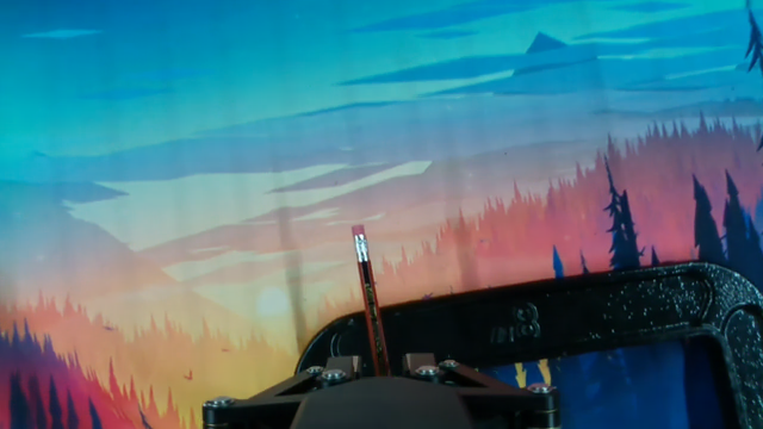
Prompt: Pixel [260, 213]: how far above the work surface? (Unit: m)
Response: 0.000

